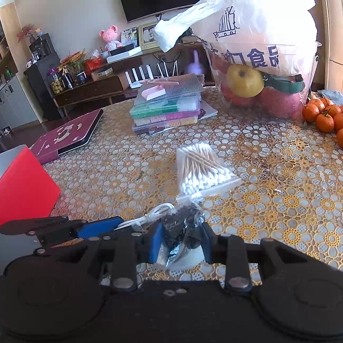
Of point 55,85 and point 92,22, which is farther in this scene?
point 55,85

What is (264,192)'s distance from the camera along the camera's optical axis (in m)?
0.215

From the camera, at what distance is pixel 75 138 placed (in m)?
0.418

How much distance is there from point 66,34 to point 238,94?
8.430 feet

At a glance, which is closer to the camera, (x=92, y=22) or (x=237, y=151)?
(x=237, y=151)

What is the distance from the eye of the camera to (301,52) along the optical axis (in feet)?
0.682

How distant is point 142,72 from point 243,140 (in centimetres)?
174.2

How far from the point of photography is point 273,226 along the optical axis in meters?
0.181

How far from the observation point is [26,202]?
0.240 metres

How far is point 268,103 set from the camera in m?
0.299

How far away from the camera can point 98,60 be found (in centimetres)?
172.4

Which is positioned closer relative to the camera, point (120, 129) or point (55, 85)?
point (120, 129)

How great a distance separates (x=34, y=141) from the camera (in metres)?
2.121

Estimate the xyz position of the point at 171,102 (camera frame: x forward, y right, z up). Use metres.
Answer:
(0.349, -0.002, 0.127)

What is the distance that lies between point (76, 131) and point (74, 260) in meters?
0.445

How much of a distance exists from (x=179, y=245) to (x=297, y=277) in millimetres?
93

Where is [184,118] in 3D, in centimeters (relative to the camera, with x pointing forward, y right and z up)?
(35.5, 2.3, 9.8)
